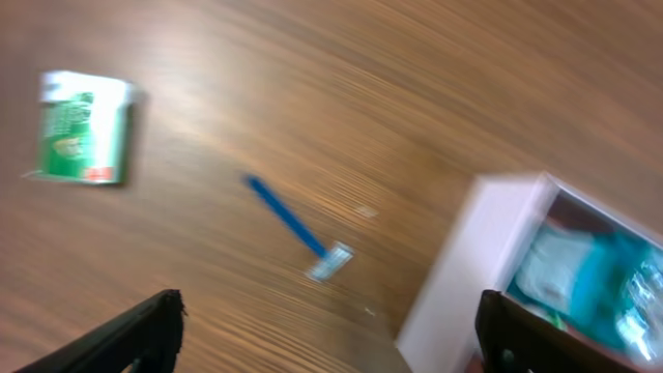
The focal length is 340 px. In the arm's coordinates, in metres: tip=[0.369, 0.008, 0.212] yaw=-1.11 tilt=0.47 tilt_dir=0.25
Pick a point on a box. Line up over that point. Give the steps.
Box: pixel (86, 99)
Going straight down, the gripper lands at: (303, 223)
Offset right in the image ≈ -0.181 m
Offset up in the image ≈ 0.103 m
Image right, in the arm's axes = (cos(yaw), sin(yaw)) = (cos(-1.11), sin(-1.11)) = (0.445, -0.896)
Image up, in the arm's axes = (-sin(yaw), cos(yaw)) = (0.896, 0.445)
Move = offset right · image right + offset up · image up = -0.181 · (0.445, -0.896) + 0.103 · (0.896, 0.445) = (0.012, 0.208) m
Target = tip + move = (0.369, 0.008) + (0.012, 0.208) = (0.381, 0.216) m
Distance to move = √(0.012² + 0.208²) = 0.208 m
Lined up to begin with (within 0.02 m)? 0.208 ≥ 0.02, so no
